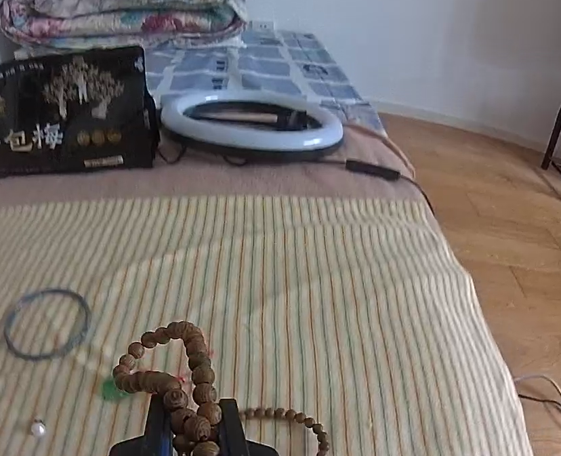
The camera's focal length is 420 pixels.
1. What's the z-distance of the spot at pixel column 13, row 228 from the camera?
Around 0.356 m
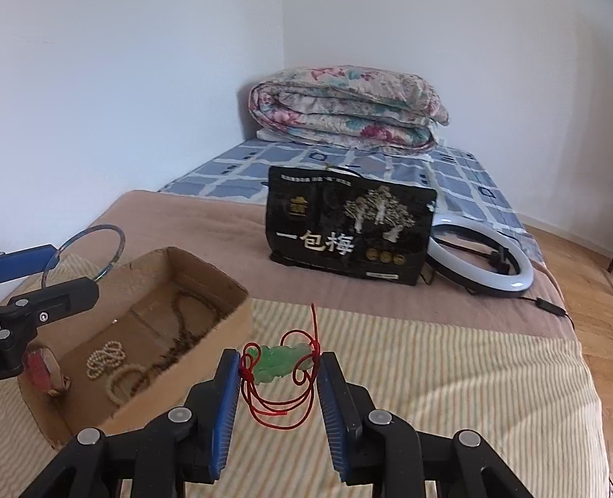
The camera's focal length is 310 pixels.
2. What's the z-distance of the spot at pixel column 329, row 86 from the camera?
Around 0.979 m
